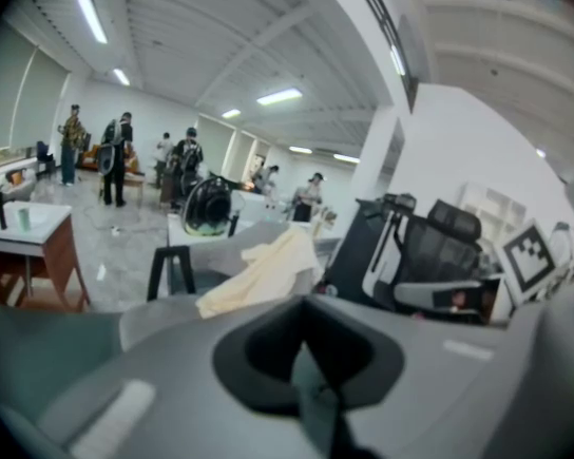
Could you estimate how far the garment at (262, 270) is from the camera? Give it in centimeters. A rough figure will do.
Close to 52 cm.
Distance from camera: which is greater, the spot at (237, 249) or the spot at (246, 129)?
the spot at (246, 129)
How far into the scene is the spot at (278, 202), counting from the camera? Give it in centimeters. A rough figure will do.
403 cm, roughly.
